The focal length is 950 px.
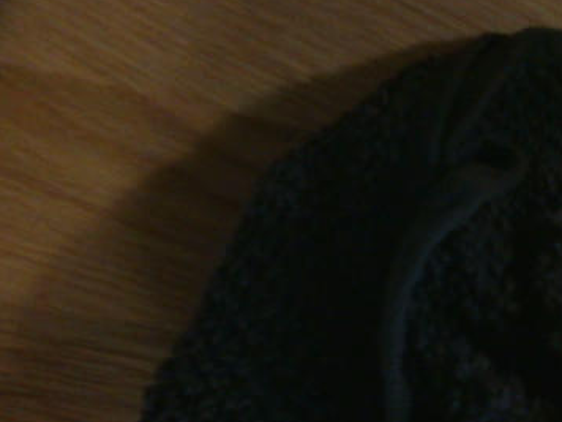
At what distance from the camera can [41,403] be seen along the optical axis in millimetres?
198

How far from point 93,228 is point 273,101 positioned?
4.6 cm

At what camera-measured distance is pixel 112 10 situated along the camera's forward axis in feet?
0.67

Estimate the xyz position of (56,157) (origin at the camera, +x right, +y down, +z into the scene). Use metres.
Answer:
(-0.046, -0.011, 0.201)

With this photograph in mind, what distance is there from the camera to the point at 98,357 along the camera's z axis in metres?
0.20

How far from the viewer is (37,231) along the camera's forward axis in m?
0.20

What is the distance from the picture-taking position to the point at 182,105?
204 mm

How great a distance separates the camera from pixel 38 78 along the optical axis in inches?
7.95

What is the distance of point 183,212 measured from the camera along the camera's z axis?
0.663ft

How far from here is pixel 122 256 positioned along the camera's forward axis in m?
0.20

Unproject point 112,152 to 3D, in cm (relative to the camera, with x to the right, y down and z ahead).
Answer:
(-3.5, -1.2, 20.2)

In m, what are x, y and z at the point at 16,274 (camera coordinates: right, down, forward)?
(-0.054, 0.013, 0.199)

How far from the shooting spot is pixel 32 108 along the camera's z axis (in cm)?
20.1
